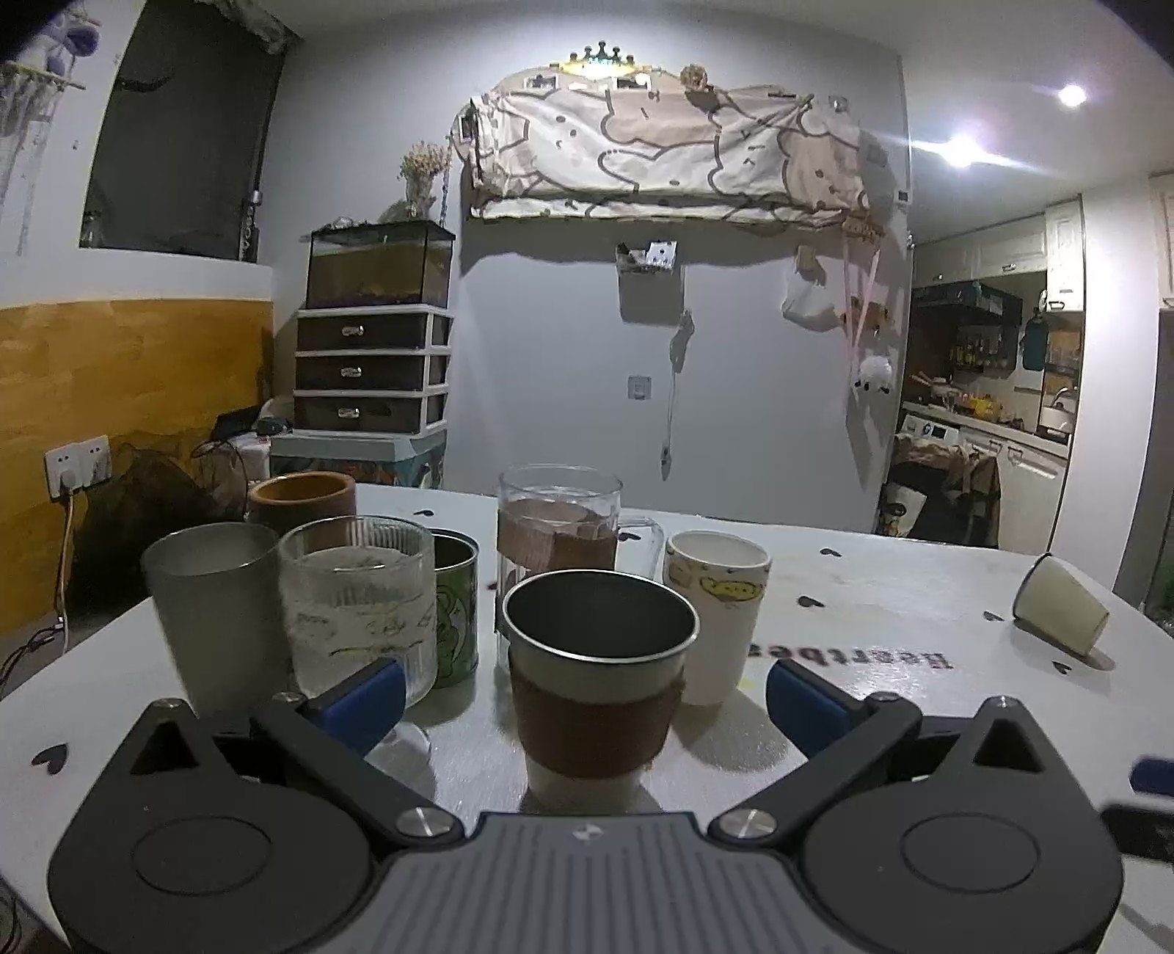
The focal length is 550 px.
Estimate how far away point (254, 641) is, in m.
0.232
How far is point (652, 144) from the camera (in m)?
1.049
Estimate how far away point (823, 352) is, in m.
1.199
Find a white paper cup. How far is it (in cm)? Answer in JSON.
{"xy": [719, 571], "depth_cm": 29.7}
